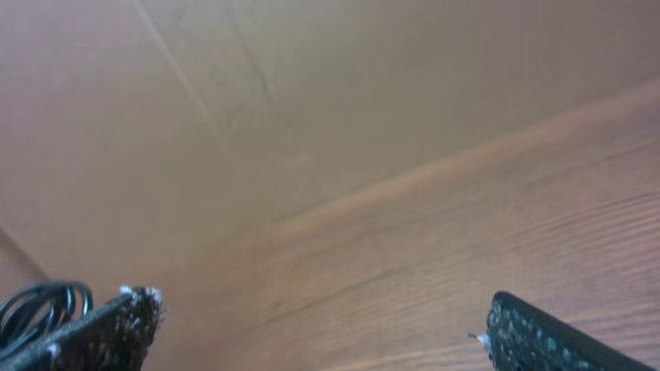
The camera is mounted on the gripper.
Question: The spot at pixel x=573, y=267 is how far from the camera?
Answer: around 304mm

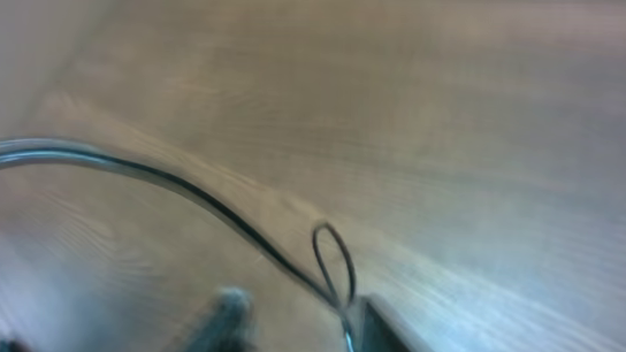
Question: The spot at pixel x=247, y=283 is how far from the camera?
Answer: around 450mm

